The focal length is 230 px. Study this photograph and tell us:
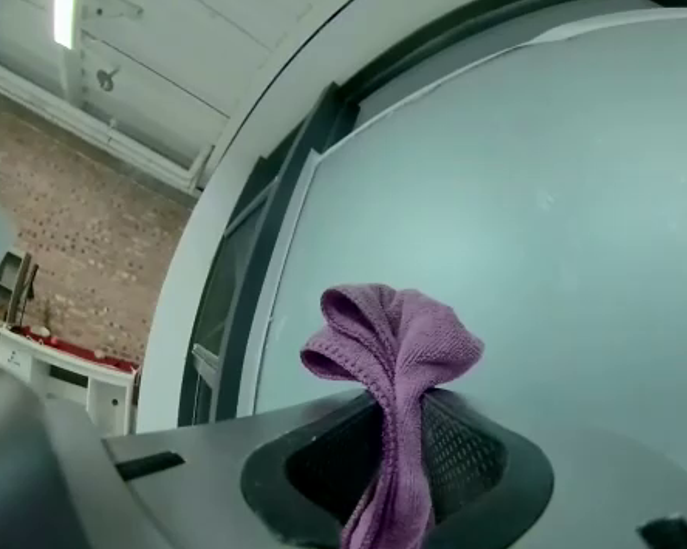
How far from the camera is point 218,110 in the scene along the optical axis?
167.6cm

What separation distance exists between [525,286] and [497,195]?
16.4cm

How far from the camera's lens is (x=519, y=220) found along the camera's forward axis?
270 millimetres

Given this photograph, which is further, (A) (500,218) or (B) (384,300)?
(A) (500,218)

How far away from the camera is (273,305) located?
0.797 meters

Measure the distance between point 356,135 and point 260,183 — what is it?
3.799 feet

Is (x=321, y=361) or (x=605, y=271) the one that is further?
(x=605, y=271)

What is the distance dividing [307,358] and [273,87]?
1724mm

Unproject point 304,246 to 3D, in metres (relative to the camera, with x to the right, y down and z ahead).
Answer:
(-0.129, -0.090, 0.772)

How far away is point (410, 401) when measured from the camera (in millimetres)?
90

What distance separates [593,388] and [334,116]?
1371 mm

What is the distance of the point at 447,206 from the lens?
15.05 inches

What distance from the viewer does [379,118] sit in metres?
0.730

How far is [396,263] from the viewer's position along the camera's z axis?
430 mm

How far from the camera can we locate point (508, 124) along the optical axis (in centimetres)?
33.2

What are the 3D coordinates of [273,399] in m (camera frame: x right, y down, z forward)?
(-0.207, 0.341, 0.616)

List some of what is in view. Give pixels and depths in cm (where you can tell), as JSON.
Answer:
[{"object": "brick wall", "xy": [81, 240]}, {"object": "glass", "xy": [650, 240]}, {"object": "cloth", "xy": [396, 342], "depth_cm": 9.9}]

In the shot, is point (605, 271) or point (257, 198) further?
point (257, 198)
